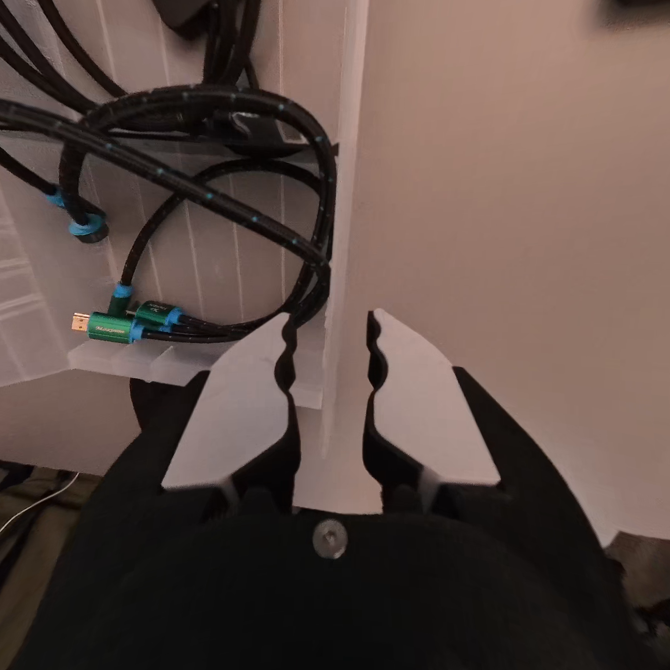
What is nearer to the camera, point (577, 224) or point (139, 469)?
point (139, 469)

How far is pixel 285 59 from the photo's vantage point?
161 mm

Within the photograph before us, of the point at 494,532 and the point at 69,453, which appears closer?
the point at 494,532

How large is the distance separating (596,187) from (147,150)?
267 mm

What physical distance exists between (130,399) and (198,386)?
0.905 feet

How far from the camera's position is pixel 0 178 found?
163 mm

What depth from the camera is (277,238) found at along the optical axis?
4.25 inches

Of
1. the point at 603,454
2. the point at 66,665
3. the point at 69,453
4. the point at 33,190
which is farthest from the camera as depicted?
the point at 69,453

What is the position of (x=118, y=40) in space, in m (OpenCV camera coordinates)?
(-0.124, -0.169, 0.168)

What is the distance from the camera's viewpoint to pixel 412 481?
0.217 ft

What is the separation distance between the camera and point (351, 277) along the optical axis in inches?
8.31

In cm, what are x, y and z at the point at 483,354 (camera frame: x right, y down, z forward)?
(11.1, 1.5, 22.0)

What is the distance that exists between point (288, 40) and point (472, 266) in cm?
16.5

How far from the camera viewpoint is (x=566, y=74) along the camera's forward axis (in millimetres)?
147

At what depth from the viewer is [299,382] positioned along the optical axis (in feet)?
0.705

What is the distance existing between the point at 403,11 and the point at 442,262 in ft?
0.423

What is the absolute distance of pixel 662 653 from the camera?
1.346m
